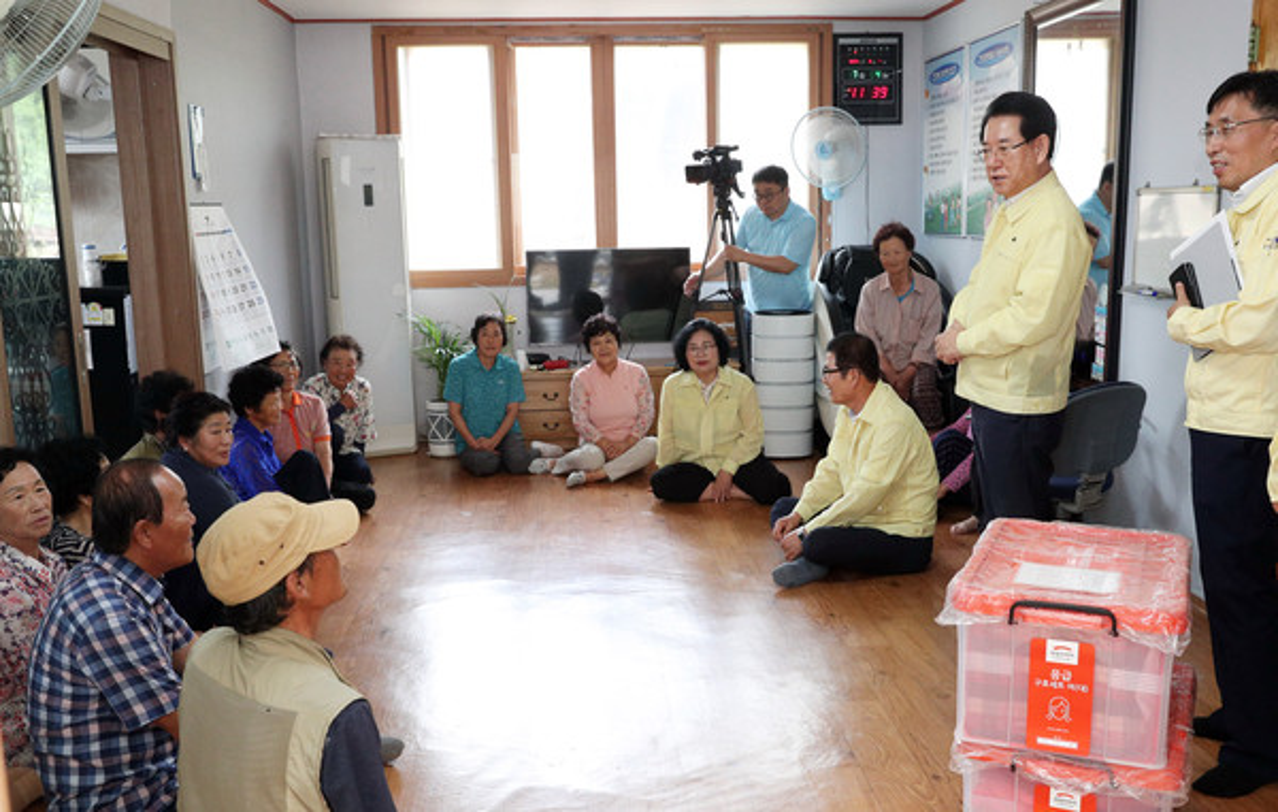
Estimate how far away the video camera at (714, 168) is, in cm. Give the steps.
Edge pixels: (684, 170), (742, 170)
Physical size: about 31.0 cm
Size in pixels = 742 - 684 = 58 px
Focal length: about 1120 px
Distance from the camera = focal length * physical size / size in pixels = 1120 * 31.0 / 58 = 598.6 cm
